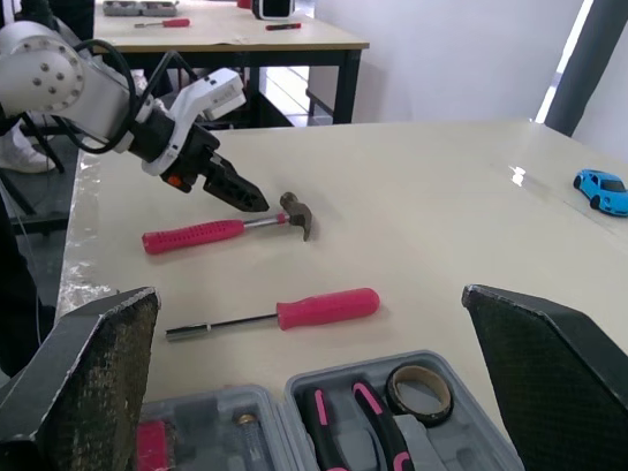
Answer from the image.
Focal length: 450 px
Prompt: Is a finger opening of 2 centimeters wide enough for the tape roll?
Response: no

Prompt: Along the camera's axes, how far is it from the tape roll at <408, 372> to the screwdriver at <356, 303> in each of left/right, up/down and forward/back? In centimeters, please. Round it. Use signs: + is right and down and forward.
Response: -3, -4, 5

